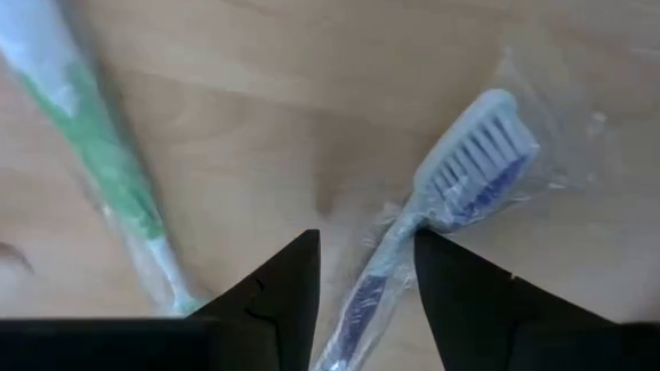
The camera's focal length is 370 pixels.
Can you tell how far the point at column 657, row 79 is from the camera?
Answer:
3in
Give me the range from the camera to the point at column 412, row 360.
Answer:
6in
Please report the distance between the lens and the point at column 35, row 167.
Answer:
5in
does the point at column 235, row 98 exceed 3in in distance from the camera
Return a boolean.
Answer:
true
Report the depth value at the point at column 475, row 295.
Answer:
3in
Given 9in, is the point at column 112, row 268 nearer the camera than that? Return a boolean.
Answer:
true
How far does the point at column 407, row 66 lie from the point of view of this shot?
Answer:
3in
